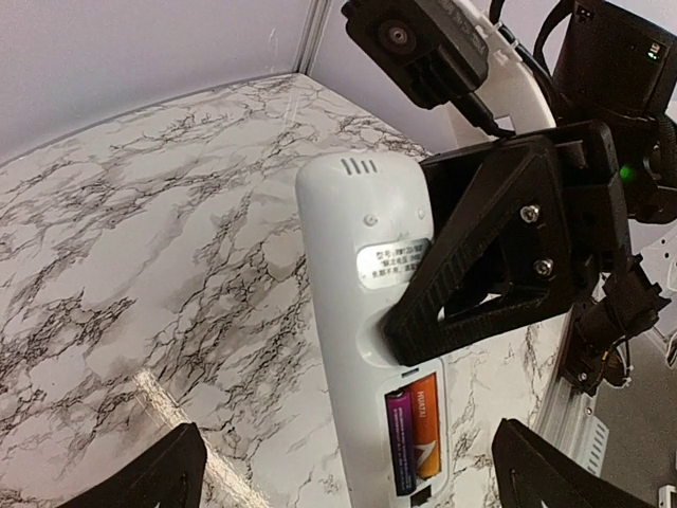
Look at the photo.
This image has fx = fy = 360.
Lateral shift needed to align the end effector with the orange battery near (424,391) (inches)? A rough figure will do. Right: 1in
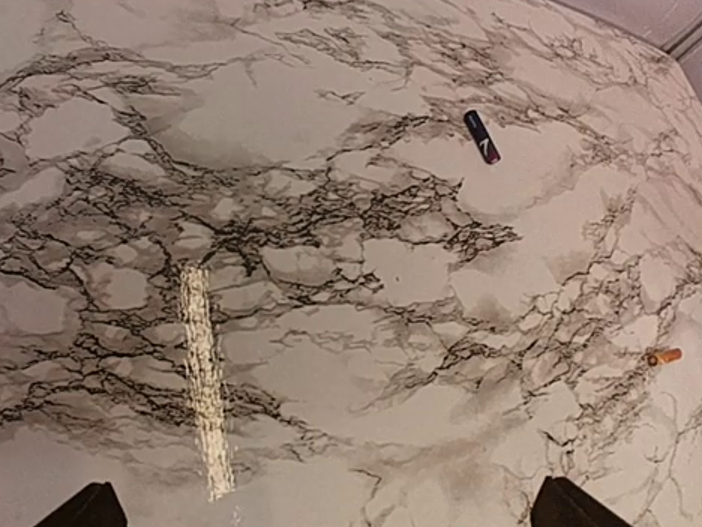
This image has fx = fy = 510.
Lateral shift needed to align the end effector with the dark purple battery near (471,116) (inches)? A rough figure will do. Right: 4in
